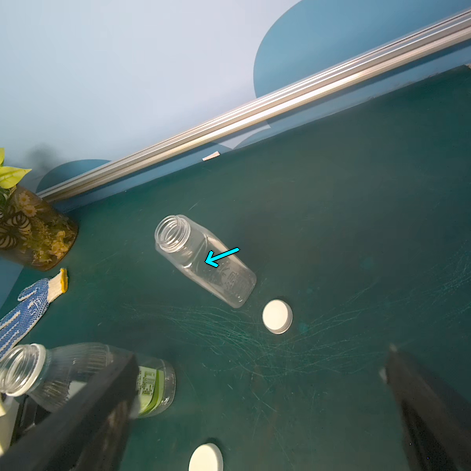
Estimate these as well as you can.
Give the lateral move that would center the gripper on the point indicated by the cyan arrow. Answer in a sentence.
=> I need to move sideways to line up with the point indicated by the cyan arrow, and the move is 6.8 cm to the left.
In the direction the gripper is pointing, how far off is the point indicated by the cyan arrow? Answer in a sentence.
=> Only counting the approach direction, the point indicated by the cyan arrow is forward of the fingertip plane by 20.0 cm.
